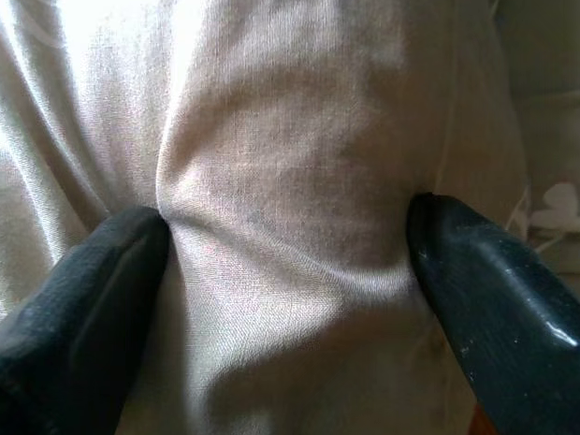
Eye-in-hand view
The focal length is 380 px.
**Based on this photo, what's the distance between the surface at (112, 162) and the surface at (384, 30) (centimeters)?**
7.1 centimetres

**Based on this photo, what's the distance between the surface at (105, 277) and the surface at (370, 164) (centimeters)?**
5.7 centimetres

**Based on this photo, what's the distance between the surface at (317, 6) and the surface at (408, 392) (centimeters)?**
8.7 centimetres

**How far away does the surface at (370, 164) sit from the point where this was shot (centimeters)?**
8.0 centimetres

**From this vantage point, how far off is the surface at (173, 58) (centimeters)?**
8.1 centimetres

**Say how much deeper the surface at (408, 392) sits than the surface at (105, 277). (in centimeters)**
2.0 centimetres

